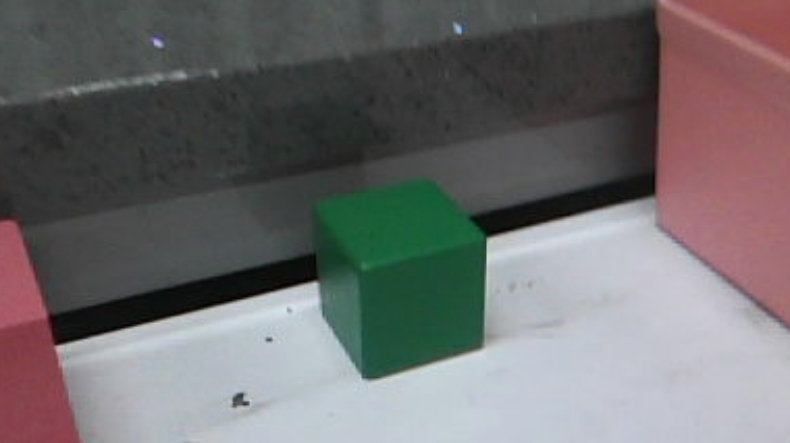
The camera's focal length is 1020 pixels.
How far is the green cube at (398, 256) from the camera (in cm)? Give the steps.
Actual span ≈ 6.7 cm
Opposite edges: (385, 187), (420, 362)
Span in the image = √((420 − 385)² + (362 − 187)²) = 178 px
Distance from the camera = focal length × actual span ÷ span in the image = 1020 × 6.7 ÷ 178 = 38.4 cm
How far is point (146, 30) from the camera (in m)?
0.383
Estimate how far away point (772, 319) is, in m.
0.408
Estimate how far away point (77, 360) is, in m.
0.371
